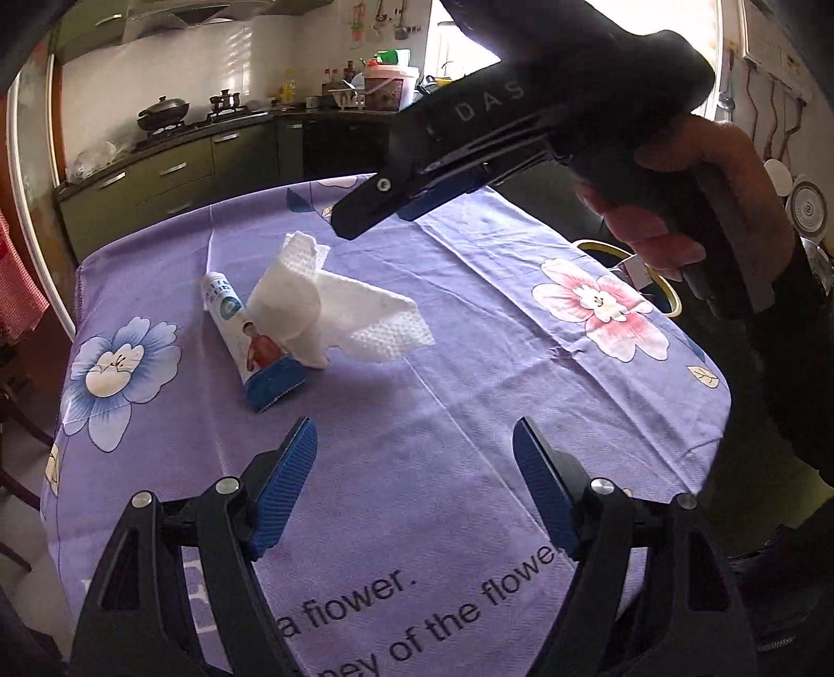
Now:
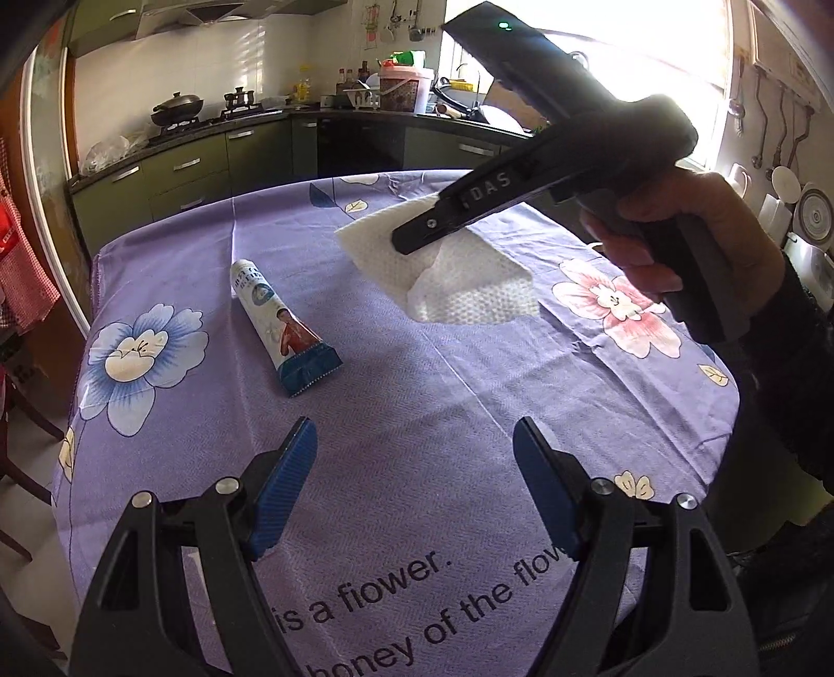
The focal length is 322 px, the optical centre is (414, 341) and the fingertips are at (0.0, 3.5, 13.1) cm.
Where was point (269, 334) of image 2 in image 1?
[237, 349]
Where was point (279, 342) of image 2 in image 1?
[245, 357]
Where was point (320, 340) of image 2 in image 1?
[285, 354]
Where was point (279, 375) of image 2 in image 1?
[246, 390]
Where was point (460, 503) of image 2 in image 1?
[425, 522]
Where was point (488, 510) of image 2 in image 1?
[455, 529]
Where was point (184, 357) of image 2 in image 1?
[158, 372]
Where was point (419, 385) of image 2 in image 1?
[385, 398]
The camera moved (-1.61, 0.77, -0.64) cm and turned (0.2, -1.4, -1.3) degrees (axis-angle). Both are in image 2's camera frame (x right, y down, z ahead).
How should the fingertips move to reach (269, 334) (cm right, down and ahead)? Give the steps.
Match in image 1: (237, 349)
Lens distortion: too large to triangulate
Depth: about 19.8 cm
Right of the camera: about -9.6 cm
Down from the camera: about -0.4 cm
From the fingertips = (right, down, depth) - fingertips = (-9.6, -0.4, 19.8) - (0.0, 3.5, 13.1) = (-9.6, -3.9, 6.7) cm
Would the fingertips close on that exact spot? no
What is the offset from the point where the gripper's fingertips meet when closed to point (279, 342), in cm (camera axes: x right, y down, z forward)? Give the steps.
Match in image 1: (245, 357)
Lens distortion: too large to triangulate
Depth: about 19.1 cm
Right of the camera: about -8.5 cm
Down from the camera: about 0.1 cm
From the fingertips = (right, down, depth) - fingertips = (-8.5, 0.1, 19.1) - (0.0, 3.5, 13.1) = (-8.5, -3.4, 6.0) cm
Would the fingertips close on that exact spot? no
